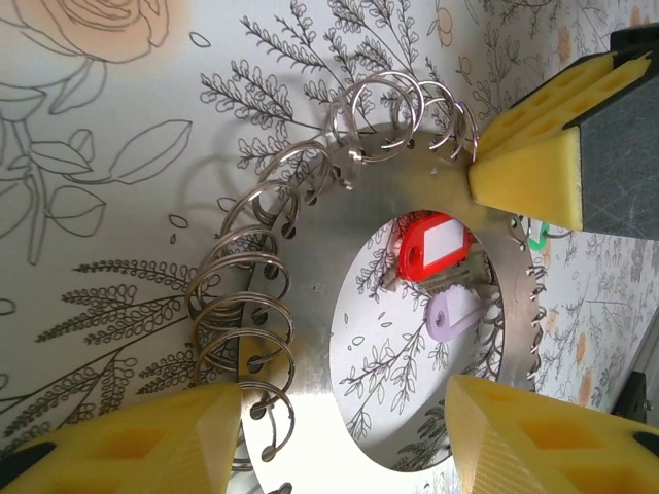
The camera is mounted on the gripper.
> are your jaws left of the lilac key located at <453, 312>? (Y/N)
Y
> Lateral avoidance of the red key located at <432, 247>: which direction should the gripper move?
left
> Would going 53 millimetres forward take the gripper's fingertips beyond the lilac key located at <453, 312>? (Y/N)
N
